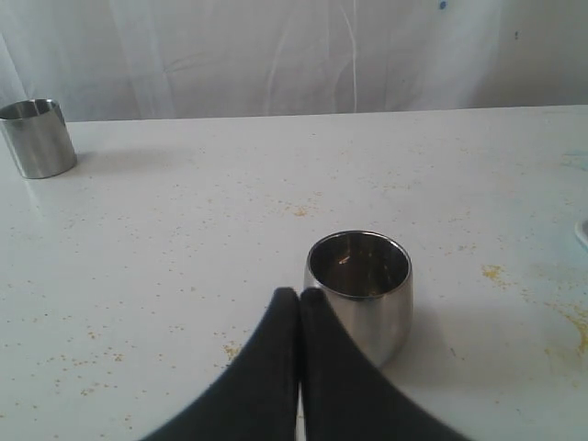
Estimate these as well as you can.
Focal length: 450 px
I need to know which is nearer the camera, pixel (73, 63) or pixel (525, 302). Answer: pixel (525, 302)
What's the distance to pixel (457, 43) from the camera position? (in cm) Leave out the unit. Answer: 72.2
Estimate depth: pixel (73, 169). (in cm) Leave out the unit. Answer: 58.4
Of pixel (239, 367) and pixel (276, 155), which sits deeper in the scene? Answer: pixel (276, 155)
